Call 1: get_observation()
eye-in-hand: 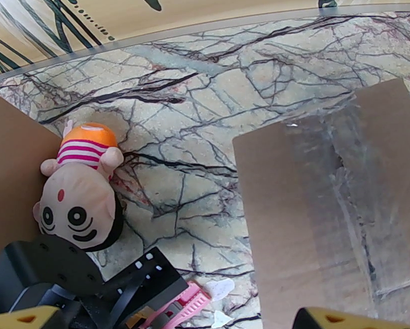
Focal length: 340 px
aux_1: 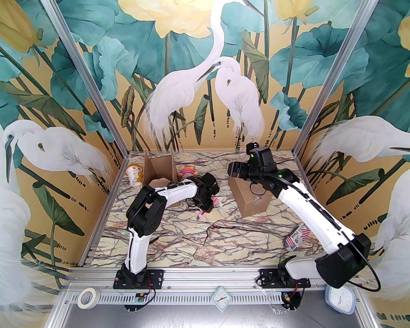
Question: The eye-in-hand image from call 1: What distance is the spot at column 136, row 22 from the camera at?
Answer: 53.5 cm

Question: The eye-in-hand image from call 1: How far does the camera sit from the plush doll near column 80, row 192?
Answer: 35.9 cm

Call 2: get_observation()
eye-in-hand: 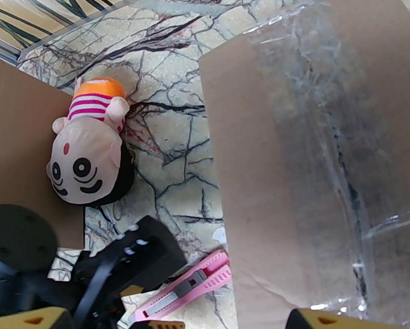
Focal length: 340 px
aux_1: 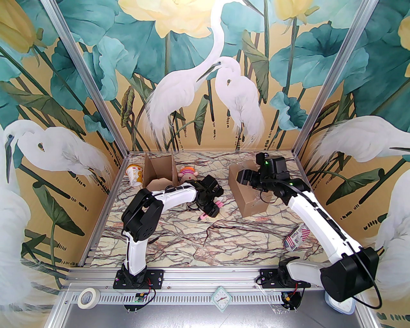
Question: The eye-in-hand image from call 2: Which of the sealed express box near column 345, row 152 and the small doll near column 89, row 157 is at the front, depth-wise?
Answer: the sealed express box

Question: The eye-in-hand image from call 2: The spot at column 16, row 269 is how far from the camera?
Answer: 16.3 cm

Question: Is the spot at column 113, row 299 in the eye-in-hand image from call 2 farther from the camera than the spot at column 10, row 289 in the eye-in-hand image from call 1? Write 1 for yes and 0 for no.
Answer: 1

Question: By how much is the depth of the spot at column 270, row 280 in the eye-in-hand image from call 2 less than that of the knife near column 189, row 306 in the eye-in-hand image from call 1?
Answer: 19.8 cm

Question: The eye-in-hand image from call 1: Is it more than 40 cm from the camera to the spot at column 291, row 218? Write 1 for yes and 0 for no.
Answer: 0

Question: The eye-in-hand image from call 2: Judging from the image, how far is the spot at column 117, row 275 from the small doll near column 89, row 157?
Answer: 15.8 cm

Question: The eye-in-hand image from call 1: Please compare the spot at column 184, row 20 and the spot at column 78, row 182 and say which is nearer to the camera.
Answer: the spot at column 78, row 182

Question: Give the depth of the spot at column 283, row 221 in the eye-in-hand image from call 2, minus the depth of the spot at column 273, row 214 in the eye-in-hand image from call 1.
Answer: -4.9 cm

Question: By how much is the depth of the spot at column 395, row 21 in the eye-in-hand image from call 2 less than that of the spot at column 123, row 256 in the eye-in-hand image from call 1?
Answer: 27.0 cm

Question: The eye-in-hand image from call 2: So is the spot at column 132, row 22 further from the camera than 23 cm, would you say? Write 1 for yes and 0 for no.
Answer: 1

